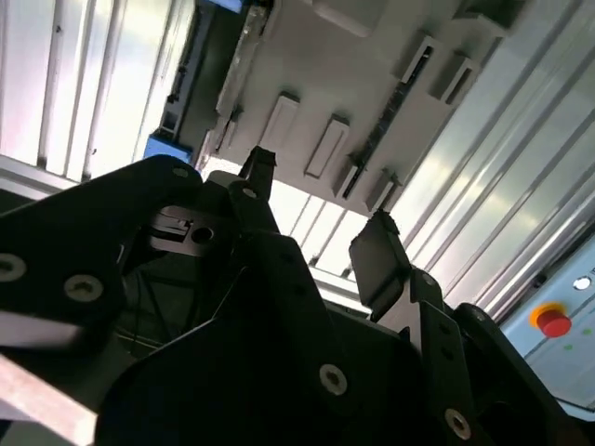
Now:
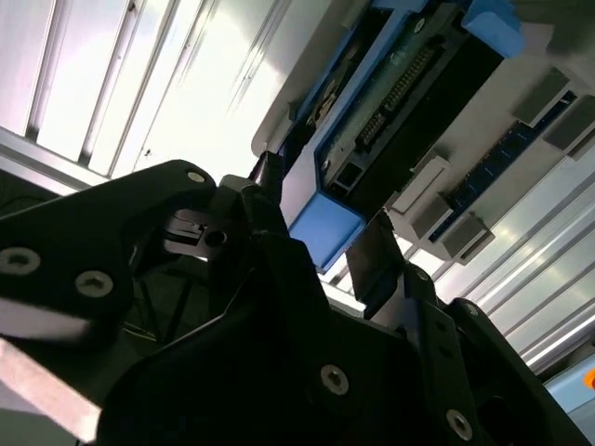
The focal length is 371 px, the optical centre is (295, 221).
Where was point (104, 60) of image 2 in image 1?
[42, 76]
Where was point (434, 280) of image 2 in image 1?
hidden
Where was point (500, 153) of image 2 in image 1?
[388, 110]
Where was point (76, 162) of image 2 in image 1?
[35, 166]
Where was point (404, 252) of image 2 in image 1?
[335, 215]
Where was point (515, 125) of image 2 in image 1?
[398, 85]
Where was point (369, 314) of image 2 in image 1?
on the gripper
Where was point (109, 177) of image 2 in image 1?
[64, 176]
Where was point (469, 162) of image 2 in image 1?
[368, 123]
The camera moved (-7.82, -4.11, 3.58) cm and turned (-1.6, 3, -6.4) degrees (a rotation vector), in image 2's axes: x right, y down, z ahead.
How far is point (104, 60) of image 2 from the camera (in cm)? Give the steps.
Match in image 1: (42, 76)
Lens distortion: small
With the camera's turn undone = (42, 76) rotated by (1.6, -3, 6.4) degrees = (29, 28)
Shift in x = 29 - 104 = -75 px
Pixels from centre = 29 - 295 = -266 px
Depth = (focal length × move right - pixels from centre × move ahead) / shift = (371 × (-7.82) - (-266) × 3.58) / (-75) = (-2901.22 - (-952.28)) / (-75) = -1948.94 / (-75) = 26.0 cm
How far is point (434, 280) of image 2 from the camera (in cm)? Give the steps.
Match in image 1: hidden, so can't triangulate
Depth by eye ≈ 35.5 cm
